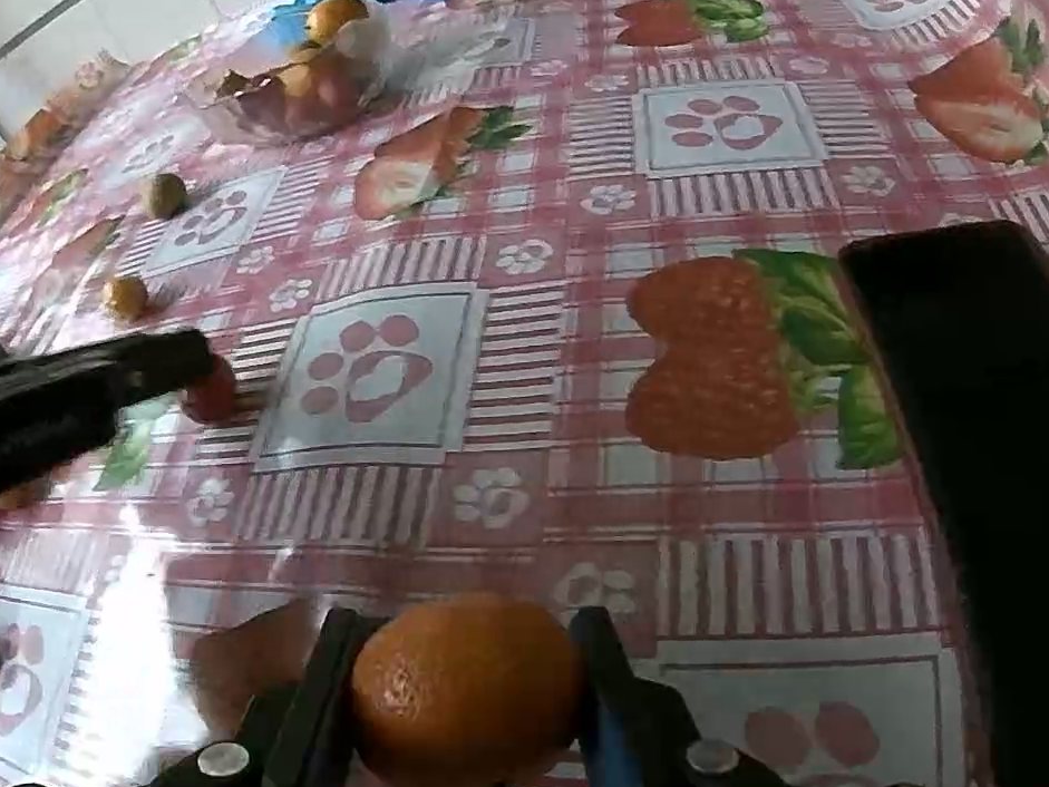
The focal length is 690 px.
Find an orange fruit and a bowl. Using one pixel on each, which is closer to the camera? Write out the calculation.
Orange fruit: pixel (465, 695), depth ≈ 8.8 cm
Bowl: pixel (279, 90), depth ≈ 31.2 cm
Depths: 8.8 < 31.2
Answer: orange fruit
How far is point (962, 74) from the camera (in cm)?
20.8
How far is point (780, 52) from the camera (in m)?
0.26
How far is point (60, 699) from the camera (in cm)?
19.4
